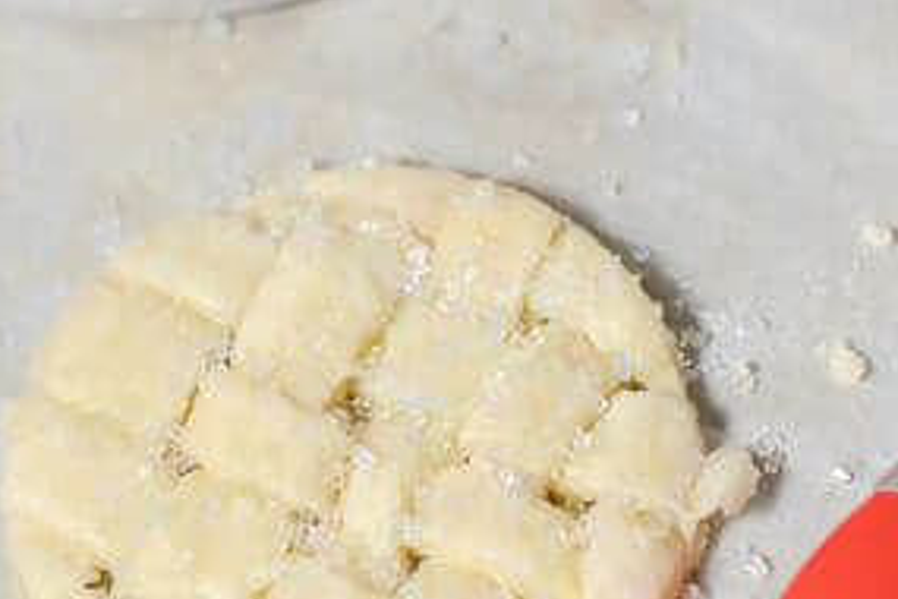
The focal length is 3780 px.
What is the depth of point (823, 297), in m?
0.333
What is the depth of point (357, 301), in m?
0.329
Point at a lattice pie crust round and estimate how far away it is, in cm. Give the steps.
Position in the image: (363, 483)
Edges: (11, 509), (742, 452)
Span in pixels = sqrt((742 - 11)^2 + (509 - 452)^2) = 733 px
True span ≈ 6.2 cm
Distance from the camera = focal length * true span / span in pixels = 3780 * 6.2 / 733 = 32.0 cm
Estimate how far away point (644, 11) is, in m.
0.351
